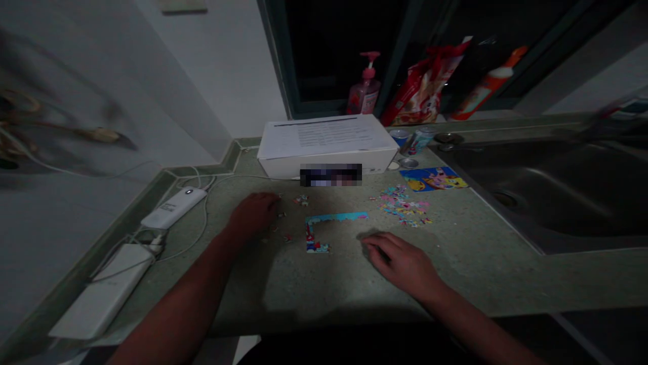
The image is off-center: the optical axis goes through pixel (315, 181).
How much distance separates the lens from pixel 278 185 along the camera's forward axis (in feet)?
1.538

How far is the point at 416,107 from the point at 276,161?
495 millimetres

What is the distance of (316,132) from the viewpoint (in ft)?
1.433

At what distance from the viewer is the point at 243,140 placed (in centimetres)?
59.6

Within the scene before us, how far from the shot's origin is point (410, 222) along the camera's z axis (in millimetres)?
361

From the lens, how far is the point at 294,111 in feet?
1.940

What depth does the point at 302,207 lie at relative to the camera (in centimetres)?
40.6

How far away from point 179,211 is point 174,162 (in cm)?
19.8

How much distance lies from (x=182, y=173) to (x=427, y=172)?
2.535 ft

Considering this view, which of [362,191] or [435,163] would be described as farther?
[435,163]

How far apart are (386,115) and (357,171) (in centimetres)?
37.8

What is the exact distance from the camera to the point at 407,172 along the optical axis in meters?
0.471

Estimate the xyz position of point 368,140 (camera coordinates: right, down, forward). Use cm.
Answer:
(13.4, -13.9, 39.7)

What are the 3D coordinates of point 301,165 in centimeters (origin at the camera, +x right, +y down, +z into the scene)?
(-3.8, -5.7, 42.3)

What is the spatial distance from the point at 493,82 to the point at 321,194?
2.210 feet

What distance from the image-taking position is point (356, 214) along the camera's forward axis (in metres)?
0.383

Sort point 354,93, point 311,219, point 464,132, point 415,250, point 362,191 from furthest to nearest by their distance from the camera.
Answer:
point 464,132
point 354,93
point 362,191
point 311,219
point 415,250

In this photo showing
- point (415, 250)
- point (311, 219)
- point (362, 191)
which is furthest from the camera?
point (362, 191)

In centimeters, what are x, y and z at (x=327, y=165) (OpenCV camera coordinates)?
(3.2, -5.7, 42.3)

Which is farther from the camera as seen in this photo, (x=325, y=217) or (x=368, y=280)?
(x=325, y=217)

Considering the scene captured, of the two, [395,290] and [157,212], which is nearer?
[395,290]

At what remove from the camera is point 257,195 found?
14.94 inches

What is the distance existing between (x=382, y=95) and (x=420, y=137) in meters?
0.283
